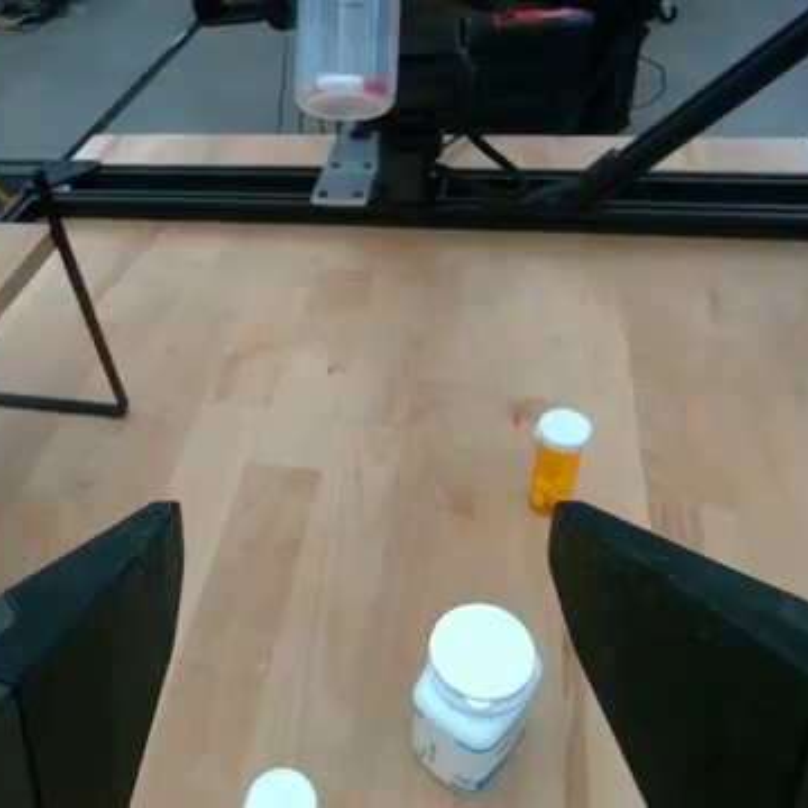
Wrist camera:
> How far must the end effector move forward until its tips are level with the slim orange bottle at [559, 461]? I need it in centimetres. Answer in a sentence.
I'd say 24.7 cm.
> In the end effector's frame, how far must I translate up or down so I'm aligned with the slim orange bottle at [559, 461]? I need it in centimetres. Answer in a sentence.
Move 9.7 cm down.
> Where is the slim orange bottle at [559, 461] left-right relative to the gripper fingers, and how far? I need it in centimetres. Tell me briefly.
12.4 cm to the right, more or less.
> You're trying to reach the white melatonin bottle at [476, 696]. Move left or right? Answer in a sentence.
The answer is right.
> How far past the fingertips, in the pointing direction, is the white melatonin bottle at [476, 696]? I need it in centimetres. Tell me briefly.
11.2 cm forward.
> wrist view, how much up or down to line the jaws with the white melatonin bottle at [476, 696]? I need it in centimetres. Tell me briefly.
Looks like 12.9 cm down.
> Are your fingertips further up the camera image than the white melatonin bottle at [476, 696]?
Yes.
